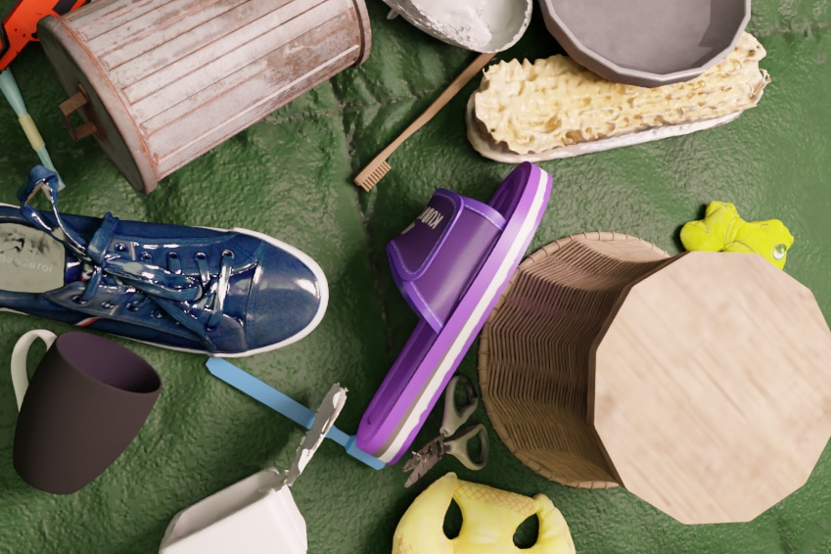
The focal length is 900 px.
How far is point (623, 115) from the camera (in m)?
0.73
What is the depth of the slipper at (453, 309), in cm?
70.8
